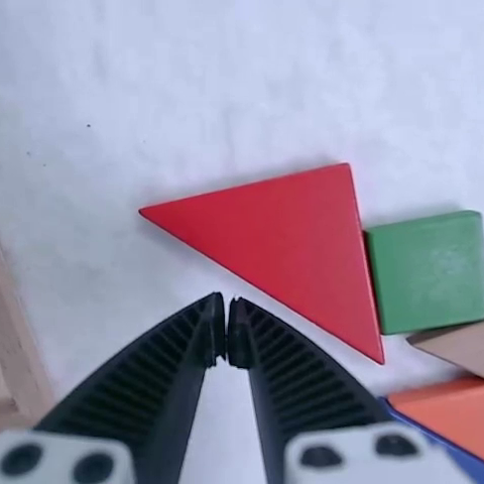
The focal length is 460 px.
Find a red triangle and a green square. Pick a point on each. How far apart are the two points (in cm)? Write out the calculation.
Red triangle: pixel (284, 237), depth ≈ 15.5 cm
Green square: pixel (428, 270), depth ≈ 15.4 cm
Offset in the image plane ≈ 4.9 cm
Depth offset = 15.5 - 15.4 = 0.1 cm
Total distance = √(offset in the image plane² + depth offset²) = √(4.9² + 0.1²) = 4.9 cm
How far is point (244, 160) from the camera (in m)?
0.159
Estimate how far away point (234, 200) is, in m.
0.154
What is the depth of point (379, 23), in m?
0.149
